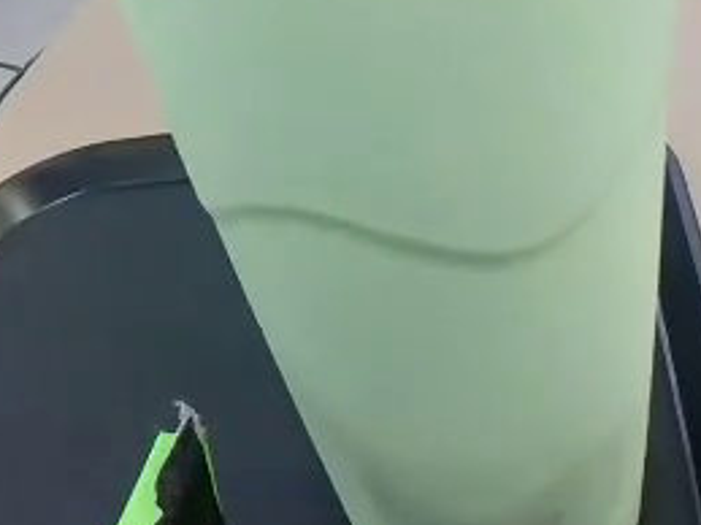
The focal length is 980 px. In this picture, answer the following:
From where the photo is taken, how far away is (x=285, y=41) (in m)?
0.107

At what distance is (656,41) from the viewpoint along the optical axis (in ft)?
0.402

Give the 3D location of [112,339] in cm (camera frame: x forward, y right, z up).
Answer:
(29.7, -7.4, -2.4)

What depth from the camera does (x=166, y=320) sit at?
29.9cm

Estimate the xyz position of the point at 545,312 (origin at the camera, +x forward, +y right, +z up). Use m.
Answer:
(0.137, 0.027, -0.007)

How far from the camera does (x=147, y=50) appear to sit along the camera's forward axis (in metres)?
0.125

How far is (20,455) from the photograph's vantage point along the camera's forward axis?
0.264 m

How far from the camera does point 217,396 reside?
0.882 feet

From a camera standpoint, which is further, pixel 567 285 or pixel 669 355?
pixel 669 355

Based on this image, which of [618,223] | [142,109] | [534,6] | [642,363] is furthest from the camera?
[142,109]

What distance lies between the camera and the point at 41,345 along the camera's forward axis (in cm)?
30.2

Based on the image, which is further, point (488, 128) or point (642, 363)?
point (642, 363)

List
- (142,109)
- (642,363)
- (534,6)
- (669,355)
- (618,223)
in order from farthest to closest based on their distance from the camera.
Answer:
(142,109) → (669,355) → (642,363) → (618,223) → (534,6)

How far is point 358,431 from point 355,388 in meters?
0.013

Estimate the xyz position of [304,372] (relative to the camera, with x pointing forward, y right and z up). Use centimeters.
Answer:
(15.8, -0.8, -1.8)

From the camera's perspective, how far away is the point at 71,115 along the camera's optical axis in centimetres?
43.8

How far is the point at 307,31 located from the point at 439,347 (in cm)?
5.3

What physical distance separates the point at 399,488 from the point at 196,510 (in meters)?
0.049

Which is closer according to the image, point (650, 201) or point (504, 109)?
point (504, 109)

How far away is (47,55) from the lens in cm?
50.1

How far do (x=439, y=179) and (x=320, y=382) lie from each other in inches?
1.99

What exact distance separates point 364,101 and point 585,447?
0.084 m

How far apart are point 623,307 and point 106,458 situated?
0.161 metres
